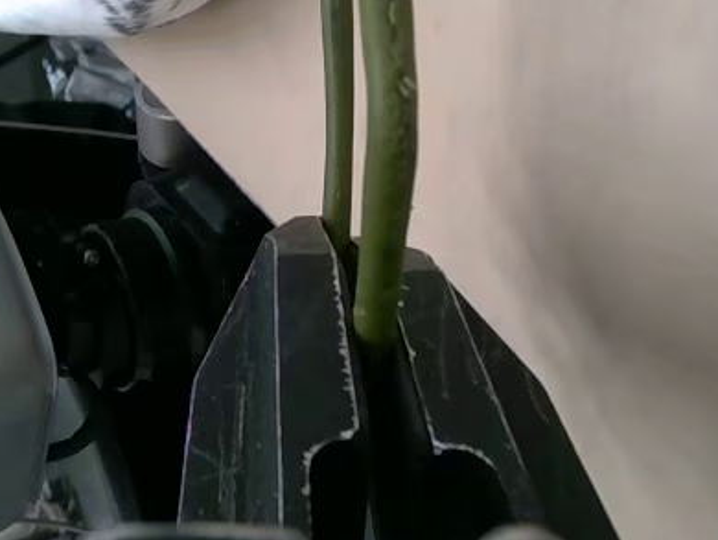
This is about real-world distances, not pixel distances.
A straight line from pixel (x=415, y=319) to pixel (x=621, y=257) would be 4cm long.
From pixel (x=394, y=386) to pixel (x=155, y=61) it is 16cm.
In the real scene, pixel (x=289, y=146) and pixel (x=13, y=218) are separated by 20cm, point to point.
